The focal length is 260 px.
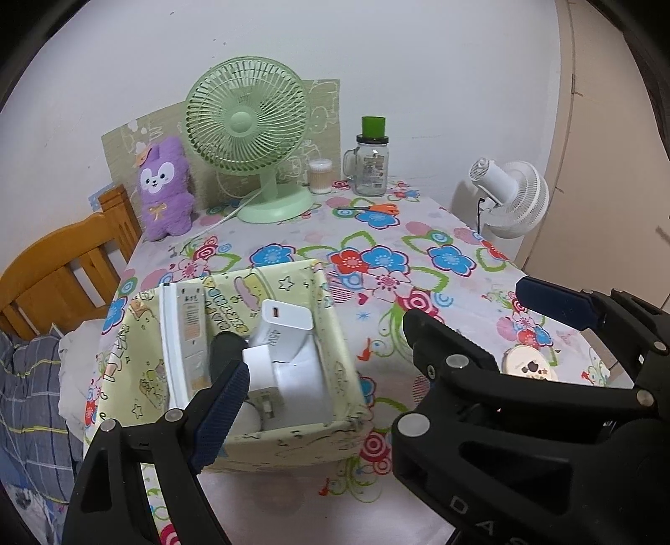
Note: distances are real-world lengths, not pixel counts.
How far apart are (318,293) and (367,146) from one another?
43.0 centimetres

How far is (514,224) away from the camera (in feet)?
2.10

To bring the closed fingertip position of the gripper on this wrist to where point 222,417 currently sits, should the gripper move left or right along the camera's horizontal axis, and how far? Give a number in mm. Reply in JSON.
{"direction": "left", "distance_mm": 43}

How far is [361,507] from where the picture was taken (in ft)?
0.52

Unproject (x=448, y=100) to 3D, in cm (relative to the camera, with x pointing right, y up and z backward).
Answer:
(33.7, 58.5, -56.8)

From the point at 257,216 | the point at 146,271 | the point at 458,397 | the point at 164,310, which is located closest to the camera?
the point at 458,397

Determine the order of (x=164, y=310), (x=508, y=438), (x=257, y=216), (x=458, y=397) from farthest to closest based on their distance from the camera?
(x=257, y=216)
(x=164, y=310)
(x=458, y=397)
(x=508, y=438)

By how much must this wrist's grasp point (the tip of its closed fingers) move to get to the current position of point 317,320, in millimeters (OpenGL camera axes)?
(-18, 11, -97)

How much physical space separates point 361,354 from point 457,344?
0.20m

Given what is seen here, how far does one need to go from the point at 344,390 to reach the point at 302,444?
4.3 cm

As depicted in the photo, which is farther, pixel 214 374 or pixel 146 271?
pixel 146 271

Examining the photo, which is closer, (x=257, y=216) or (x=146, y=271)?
(x=146, y=271)

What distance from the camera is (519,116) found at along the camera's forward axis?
64.5 centimetres

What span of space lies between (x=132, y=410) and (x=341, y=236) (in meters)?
0.40

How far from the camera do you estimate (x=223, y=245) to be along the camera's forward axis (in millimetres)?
434

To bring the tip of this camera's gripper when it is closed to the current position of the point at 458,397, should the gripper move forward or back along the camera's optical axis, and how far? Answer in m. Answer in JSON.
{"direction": "back", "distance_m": 0.068}

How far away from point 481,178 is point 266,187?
0.61 metres

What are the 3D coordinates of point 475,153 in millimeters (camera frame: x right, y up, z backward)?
(492, 499, -726)

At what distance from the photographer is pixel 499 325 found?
289 mm

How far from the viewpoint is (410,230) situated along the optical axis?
0.46 m

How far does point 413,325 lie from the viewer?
105 mm

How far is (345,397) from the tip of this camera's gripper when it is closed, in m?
0.03

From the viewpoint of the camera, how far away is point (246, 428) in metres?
0.18

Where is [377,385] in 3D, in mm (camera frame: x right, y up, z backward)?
(40, -92, -243)

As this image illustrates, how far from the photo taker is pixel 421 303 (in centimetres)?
32.3

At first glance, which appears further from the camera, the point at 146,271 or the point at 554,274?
the point at 554,274

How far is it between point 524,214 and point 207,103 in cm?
82.9
